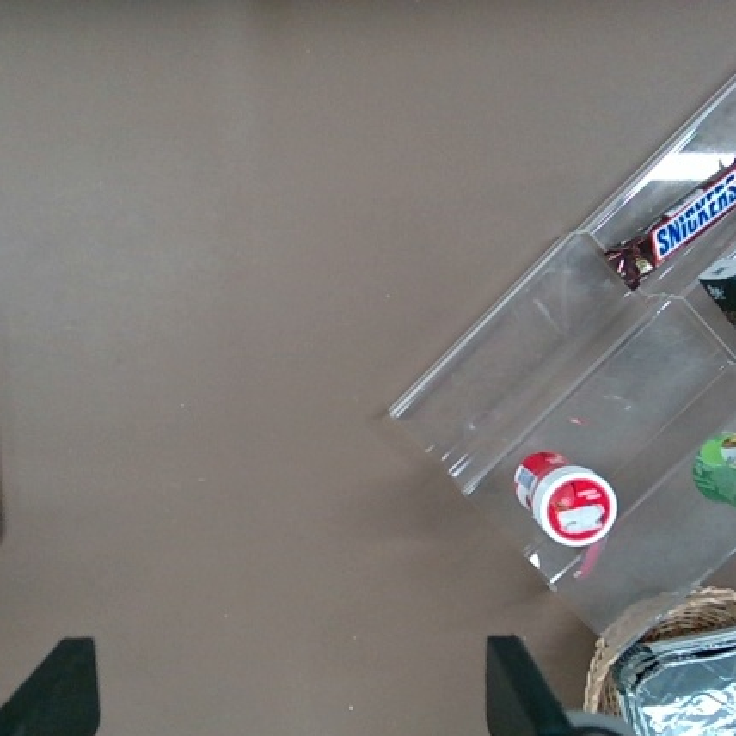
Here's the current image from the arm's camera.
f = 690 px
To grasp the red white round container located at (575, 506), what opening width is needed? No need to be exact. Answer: Approximately 2 inches
